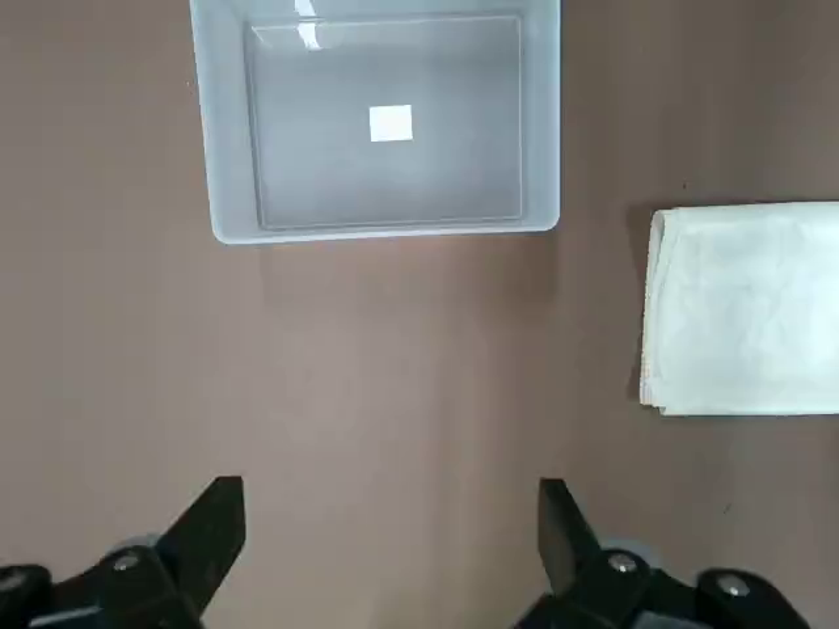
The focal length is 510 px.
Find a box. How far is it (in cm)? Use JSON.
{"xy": [379, 232], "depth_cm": 47.5}
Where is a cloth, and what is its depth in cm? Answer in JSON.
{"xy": [747, 308], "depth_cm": 56.9}
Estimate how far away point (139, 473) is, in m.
0.616
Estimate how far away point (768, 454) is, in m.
0.608
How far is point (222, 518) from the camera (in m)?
0.126
